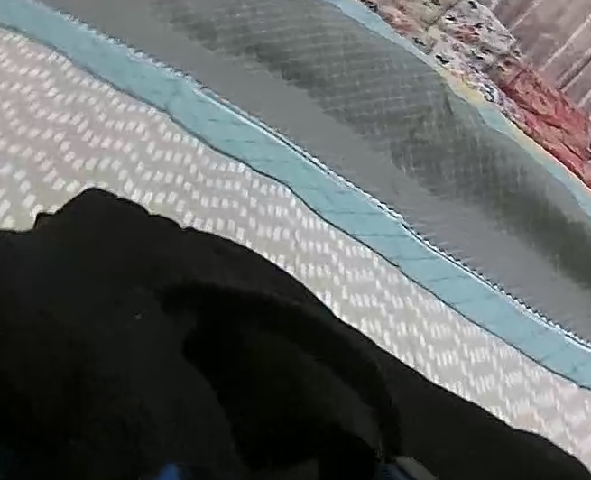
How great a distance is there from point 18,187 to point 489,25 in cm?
96.6

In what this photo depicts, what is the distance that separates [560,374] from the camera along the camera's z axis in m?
0.585

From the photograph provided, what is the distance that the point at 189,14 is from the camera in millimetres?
643

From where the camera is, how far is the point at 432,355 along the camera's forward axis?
463mm

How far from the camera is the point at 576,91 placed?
142.7cm

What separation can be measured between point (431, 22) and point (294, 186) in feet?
2.109

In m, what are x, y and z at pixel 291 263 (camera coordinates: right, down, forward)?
(-0.002, 0.015, 0.430)

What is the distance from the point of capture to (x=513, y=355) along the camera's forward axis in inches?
21.86

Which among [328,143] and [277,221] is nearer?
[277,221]

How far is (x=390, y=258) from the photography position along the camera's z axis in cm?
54.5

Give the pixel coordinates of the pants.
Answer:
[131,349]

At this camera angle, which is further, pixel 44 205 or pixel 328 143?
pixel 328 143

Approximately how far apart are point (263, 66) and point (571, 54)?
0.988m

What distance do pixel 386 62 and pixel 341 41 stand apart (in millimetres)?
54

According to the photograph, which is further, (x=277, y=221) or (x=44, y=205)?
(x=277, y=221)

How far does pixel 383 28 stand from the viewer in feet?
2.410

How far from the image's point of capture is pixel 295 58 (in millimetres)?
679

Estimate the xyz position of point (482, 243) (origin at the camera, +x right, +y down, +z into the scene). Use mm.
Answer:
(196, 1, 694)
